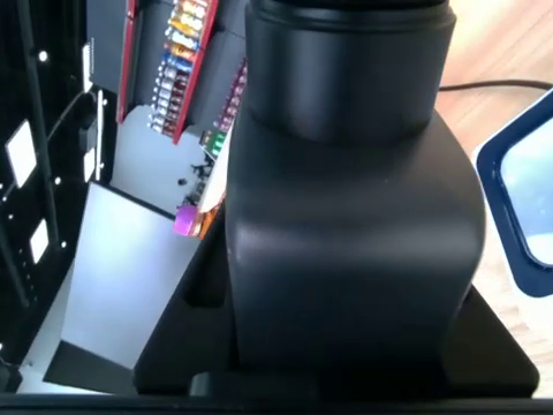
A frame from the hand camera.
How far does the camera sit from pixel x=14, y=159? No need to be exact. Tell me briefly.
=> Somewhere near 3.9 meters.
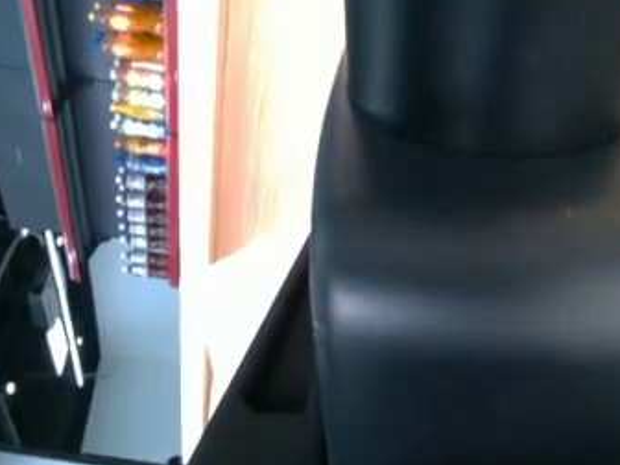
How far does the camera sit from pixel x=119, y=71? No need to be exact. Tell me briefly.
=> Somewhere near 2.0 meters.
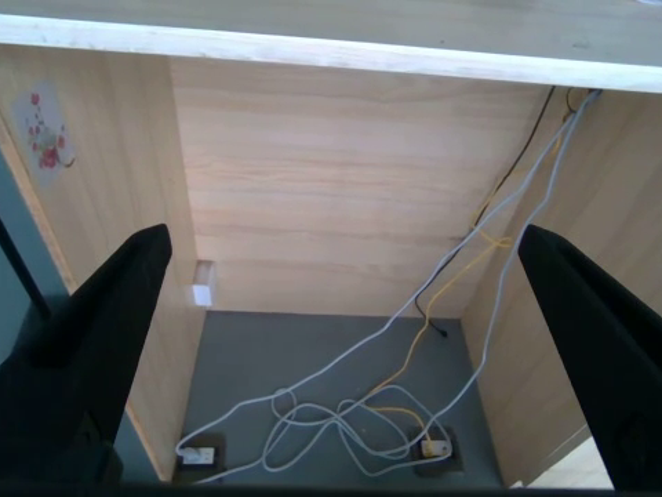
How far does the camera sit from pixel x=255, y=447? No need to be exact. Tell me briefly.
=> Somewhere near 1.1 meters.
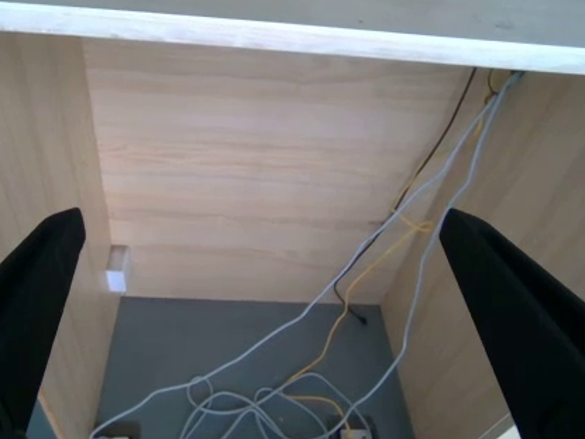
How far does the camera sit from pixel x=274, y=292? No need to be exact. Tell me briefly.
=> Somewhere near 1.4 meters.
